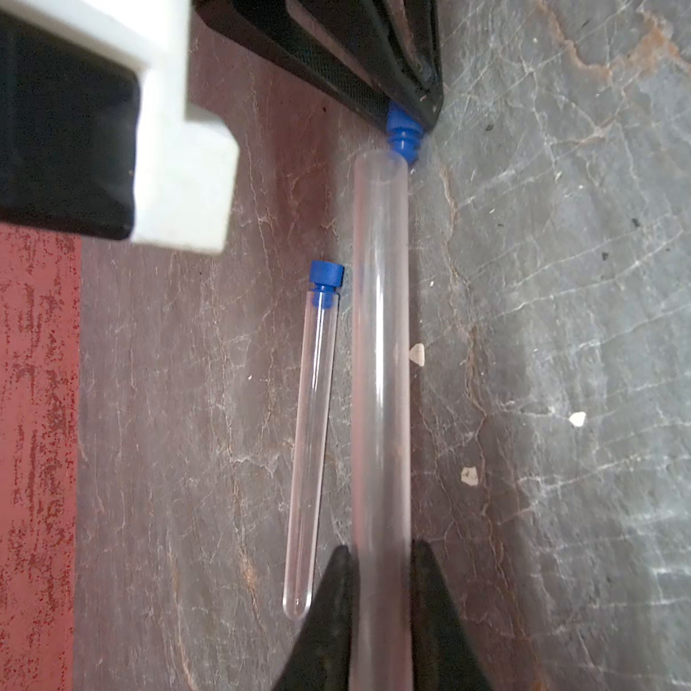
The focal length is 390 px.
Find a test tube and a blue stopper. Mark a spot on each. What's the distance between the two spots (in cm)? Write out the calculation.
Test tube: pixel (325, 274), depth ≈ 18.1 cm
Blue stopper: pixel (402, 128), depth ≈ 15.6 cm
Offset across the image ≈ 6.2 cm
Depth offset = 18.1 - 15.6 = 2.5 cm
Straight-line distance = sqrt(offset across the image^2 + depth offset^2) = sqrt(6.2^2 + 2.5^2) = 6.7 cm
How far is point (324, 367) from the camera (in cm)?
19.5
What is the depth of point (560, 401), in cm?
12.7
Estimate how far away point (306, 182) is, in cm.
21.0
